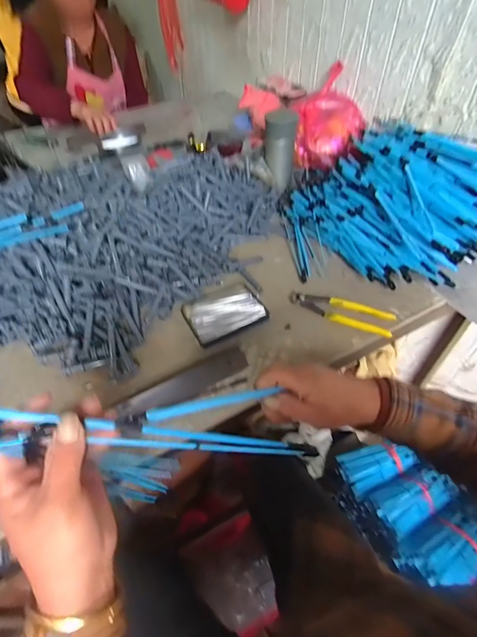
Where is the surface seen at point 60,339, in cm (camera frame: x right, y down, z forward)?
(-27.5, 3.3, 53.2)

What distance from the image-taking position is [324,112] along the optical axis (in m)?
0.850

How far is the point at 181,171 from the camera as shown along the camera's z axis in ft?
2.560

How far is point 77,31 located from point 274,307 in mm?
1249

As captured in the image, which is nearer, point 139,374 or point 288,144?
point 139,374

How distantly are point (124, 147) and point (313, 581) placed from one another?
1.120 metres

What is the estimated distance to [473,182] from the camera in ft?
1.895

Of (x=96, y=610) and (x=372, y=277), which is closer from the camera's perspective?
(x=96, y=610)

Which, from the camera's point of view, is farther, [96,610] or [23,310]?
[23,310]

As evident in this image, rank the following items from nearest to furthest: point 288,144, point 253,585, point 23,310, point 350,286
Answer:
point 23,310 < point 350,286 < point 288,144 < point 253,585

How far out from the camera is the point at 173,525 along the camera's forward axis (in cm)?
100.1

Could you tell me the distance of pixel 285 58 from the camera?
995mm

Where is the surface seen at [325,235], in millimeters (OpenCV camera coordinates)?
(172, -164, 681)

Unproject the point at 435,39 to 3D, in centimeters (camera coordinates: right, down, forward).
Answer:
(36.1, -51.2, 63.2)

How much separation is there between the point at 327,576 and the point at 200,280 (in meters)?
0.483

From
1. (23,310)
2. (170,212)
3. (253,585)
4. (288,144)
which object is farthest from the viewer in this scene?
(253,585)

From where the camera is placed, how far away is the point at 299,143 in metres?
0.866

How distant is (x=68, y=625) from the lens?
0.224 metres

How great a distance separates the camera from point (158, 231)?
2.061ft

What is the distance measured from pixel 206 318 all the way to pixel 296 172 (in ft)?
1.747

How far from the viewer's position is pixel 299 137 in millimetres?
865

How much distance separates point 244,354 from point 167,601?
15.63 inches

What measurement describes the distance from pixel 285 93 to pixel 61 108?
80.6 centimetres
